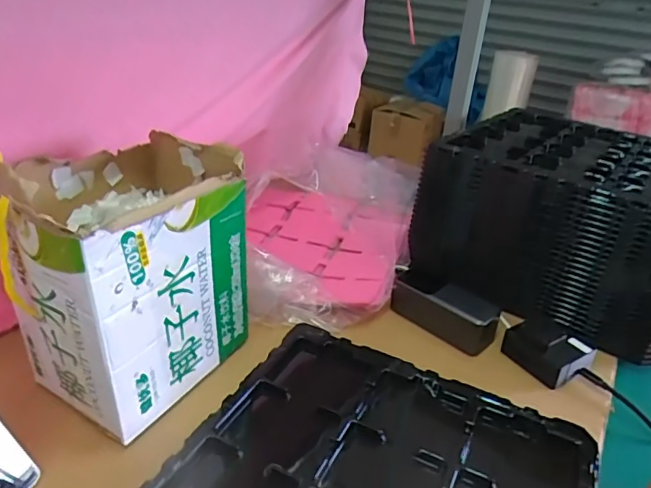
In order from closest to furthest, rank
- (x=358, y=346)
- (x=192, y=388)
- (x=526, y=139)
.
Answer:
1. (x=192, y=388)
2. (x=358, y=346)
3. (x=526, y=139)

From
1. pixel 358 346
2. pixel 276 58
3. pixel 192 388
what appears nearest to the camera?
pixel 192 388

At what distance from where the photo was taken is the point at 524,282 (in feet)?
2.155

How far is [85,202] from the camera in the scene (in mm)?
508

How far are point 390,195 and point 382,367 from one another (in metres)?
0.403

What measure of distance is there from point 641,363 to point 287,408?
0.421 metres

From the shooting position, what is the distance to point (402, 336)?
61.4 cm

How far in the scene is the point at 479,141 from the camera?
0.750 m

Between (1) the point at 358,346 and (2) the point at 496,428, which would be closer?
(2) the point at 496,428

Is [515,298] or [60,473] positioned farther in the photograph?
[515,298]

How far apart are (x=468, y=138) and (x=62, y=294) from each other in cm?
56.6

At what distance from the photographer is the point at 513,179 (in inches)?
24.64

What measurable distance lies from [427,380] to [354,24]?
0.620 metres

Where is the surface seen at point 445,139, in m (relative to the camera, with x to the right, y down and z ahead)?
(0.169, -0.146, 0.707)

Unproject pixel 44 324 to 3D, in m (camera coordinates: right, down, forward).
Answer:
(-0.238, 0.069, 0.434)

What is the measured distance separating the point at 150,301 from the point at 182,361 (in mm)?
92

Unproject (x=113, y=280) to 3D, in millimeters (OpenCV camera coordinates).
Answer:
(-162, 28, 391)

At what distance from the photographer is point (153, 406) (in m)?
0.471

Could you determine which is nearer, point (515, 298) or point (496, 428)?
point (496, 428)

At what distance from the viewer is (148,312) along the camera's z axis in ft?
1.425

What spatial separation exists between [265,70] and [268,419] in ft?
2.532

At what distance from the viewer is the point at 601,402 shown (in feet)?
1.774

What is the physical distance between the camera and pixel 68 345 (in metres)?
0.428
